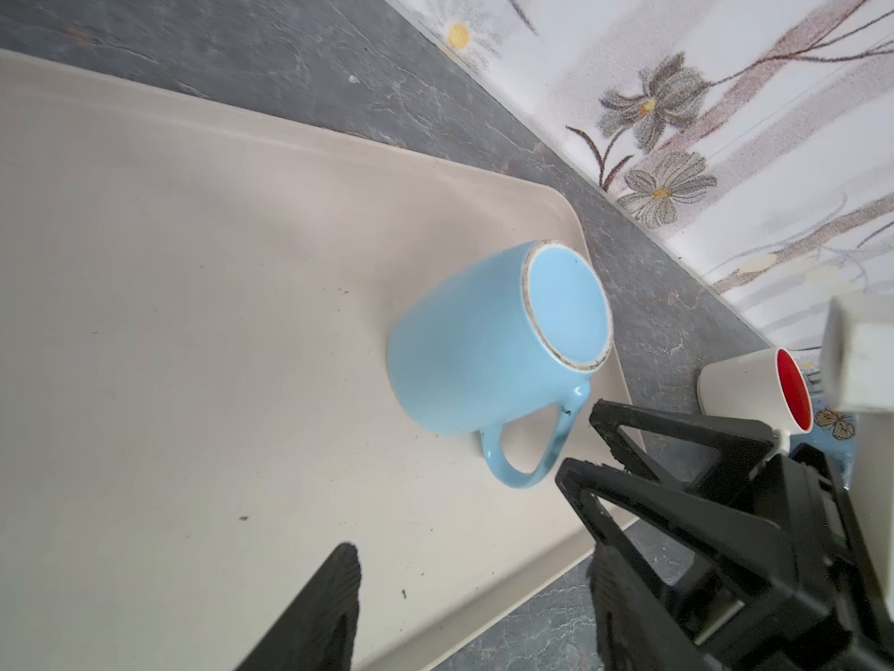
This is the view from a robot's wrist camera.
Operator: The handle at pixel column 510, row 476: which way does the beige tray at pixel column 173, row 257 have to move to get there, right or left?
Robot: right
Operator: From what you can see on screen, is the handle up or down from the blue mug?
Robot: down
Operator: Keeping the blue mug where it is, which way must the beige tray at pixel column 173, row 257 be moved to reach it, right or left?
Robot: right
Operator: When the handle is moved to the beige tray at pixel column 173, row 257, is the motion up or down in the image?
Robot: up
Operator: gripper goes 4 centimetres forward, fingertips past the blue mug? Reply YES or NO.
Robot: NO
